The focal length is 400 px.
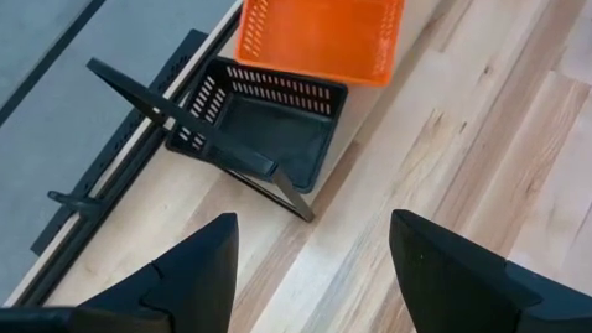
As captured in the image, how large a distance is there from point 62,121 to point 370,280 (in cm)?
163.8

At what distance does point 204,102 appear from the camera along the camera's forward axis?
1.410ft

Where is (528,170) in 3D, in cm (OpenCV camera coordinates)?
(24.0, 0.4, 42.5)

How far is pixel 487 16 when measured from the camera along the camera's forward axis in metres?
0.496

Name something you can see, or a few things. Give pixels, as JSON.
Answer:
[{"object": "shelf", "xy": [143, 108]}]

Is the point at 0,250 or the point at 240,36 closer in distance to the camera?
the point at 240,36

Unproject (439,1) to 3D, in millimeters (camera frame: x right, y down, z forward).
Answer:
(181, -209, 513)

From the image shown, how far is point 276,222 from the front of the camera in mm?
449

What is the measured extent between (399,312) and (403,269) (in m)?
0.330

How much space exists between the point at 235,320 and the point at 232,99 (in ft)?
0.794

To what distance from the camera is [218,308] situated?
83 mm

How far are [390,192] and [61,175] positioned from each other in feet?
4.938

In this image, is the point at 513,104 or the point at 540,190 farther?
the point at 513,104

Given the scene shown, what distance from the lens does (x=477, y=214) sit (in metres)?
0.418

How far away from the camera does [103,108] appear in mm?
1615

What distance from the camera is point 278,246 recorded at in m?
0.439

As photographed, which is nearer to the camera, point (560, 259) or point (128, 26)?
point (560, 259)

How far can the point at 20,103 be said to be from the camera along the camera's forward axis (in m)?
1.702
